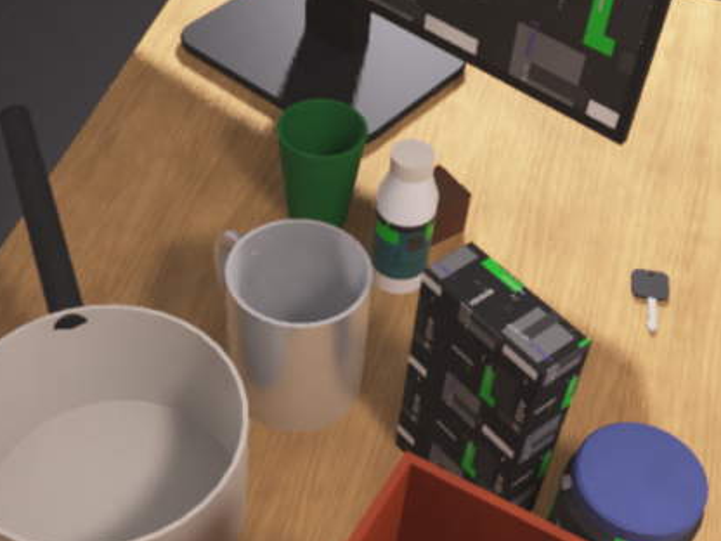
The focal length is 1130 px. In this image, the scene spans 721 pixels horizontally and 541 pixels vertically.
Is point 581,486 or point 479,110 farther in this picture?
point 479,110

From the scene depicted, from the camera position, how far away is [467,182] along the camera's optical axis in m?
0.923

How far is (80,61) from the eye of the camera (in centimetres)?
236.0

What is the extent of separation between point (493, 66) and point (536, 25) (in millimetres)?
61

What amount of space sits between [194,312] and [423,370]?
21.3 cm

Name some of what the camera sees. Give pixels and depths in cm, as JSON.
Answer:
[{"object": "key", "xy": [650, 290], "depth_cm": 85.1}, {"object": "mug", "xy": [300, 290], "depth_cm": 77.4}, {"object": "box", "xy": [487, 377], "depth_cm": 61.8}]

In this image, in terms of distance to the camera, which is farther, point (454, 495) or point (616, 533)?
point (616, 533)

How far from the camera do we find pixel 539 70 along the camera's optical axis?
865 millimetres

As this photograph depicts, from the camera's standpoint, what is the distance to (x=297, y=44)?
1.018 metres

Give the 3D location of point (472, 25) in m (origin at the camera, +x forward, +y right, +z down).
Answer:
(0.885, 0.086, -0.189)

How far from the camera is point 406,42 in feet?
3.379

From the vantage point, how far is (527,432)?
2.021 ft

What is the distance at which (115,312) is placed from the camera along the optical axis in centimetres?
68.8

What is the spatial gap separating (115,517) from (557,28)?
0.463 m

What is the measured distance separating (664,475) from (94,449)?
35.3 centimetres

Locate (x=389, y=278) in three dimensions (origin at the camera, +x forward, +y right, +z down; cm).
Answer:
(82.6, 2.1, 0.6)

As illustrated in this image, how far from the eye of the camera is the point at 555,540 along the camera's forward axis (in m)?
0.457
